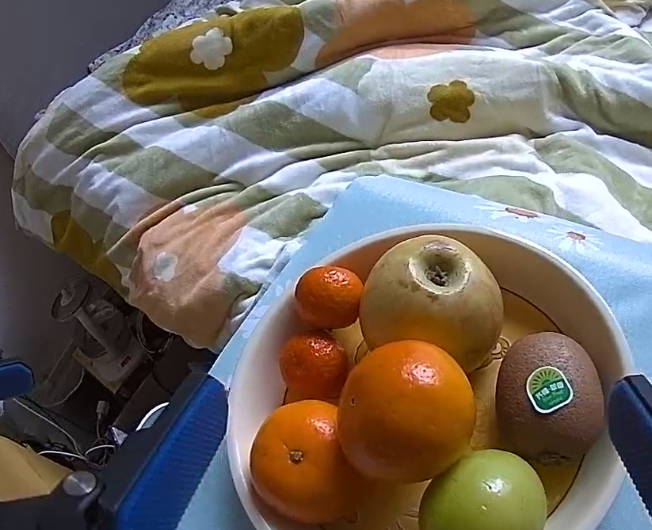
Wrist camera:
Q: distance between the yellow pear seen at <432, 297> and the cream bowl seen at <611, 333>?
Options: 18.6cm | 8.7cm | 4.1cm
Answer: 8.7cm
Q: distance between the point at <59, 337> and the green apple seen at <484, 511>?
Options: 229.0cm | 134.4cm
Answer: 134.4cm
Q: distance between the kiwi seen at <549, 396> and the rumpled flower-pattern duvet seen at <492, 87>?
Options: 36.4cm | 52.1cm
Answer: 52.1cm
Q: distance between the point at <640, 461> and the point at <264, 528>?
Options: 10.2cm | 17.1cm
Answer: 17.1cm
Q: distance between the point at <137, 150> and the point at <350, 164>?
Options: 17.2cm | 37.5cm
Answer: 37.5cm
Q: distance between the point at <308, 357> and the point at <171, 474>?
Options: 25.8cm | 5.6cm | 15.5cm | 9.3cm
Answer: 15.5cm
